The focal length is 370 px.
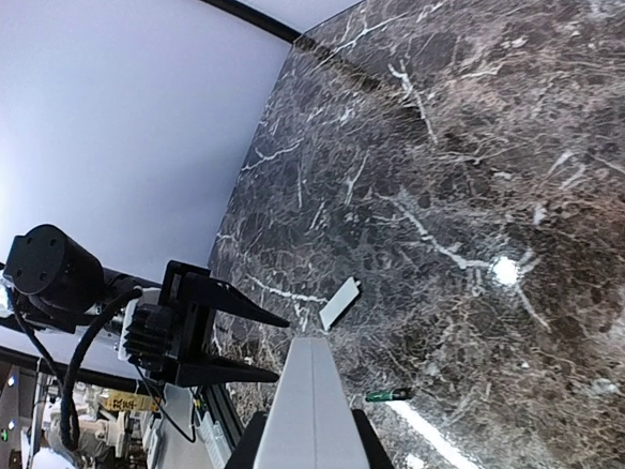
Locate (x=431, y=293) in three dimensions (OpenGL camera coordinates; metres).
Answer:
(0.096, -0.047, -0.281)

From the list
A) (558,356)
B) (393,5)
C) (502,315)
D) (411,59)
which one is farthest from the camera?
(393,5)

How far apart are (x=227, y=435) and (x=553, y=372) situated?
1.600 feet

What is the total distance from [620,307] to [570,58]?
18.9 centimetres

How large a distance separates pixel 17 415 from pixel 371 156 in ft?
16.239

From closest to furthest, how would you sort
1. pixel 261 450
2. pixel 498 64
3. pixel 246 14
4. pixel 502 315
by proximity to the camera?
pixel 261 450
pixel 502 315
pixel 498 64
pixel 246 14

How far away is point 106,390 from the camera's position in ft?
2.776

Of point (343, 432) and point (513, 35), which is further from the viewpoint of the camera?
point (513, 35)

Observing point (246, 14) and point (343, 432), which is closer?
point (343, 432)

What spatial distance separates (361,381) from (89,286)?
9.72 inches

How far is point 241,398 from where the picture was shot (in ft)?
1.650

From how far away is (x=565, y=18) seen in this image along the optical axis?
21.9 cm

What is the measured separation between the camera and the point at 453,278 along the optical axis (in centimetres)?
26.8

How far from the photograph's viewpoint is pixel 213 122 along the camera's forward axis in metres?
0.819

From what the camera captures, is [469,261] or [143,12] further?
[143,12]

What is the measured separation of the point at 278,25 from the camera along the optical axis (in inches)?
31.93

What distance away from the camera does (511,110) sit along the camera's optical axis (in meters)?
0.257

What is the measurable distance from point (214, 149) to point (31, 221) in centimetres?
47.9

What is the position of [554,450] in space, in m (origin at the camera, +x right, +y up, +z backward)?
(0.143, -0.126, -0.157)

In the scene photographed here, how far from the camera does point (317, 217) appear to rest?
46.9cm

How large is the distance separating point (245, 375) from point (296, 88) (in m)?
0.580

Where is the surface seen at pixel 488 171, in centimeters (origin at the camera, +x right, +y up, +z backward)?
(13.9, 5.0, -26.5)

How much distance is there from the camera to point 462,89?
310 mm
